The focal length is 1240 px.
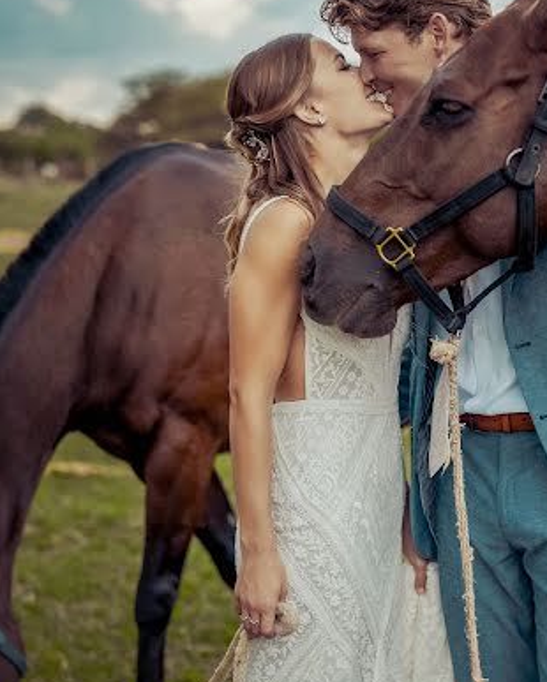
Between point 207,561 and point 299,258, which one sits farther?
point 207,561

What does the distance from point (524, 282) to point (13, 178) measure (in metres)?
39.6

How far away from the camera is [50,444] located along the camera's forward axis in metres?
4.31

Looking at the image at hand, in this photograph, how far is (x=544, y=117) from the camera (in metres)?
2.31

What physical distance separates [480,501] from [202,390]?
2.16m

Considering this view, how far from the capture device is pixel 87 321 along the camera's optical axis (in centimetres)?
449

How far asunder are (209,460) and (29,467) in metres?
0.73

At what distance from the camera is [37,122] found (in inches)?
1743

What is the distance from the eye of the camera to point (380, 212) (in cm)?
243

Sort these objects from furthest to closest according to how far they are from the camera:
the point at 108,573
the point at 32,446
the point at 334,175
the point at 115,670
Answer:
the point at 108,573 > the point at 115,670 > the point at 32,446 > the point at 334,175

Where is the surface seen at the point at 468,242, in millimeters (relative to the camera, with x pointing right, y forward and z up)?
(381, 2426, 193)

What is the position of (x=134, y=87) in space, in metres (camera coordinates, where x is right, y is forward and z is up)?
(-5.65, 50.66, 10.37)

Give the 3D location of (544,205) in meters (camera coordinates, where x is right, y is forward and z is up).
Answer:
(0.52, 2.37, 0.26)

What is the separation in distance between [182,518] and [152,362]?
23.2 inches

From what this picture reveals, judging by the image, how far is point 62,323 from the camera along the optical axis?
4391 millimetres

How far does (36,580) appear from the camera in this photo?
654cm

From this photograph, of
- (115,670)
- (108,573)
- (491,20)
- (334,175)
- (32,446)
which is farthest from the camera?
(108,573)

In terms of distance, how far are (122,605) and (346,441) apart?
12.5ft

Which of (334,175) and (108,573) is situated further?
(108,573)

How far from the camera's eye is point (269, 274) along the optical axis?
2540mm

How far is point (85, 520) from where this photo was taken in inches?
305

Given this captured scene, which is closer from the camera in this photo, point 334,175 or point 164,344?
point 334,175

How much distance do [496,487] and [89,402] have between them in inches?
90.0
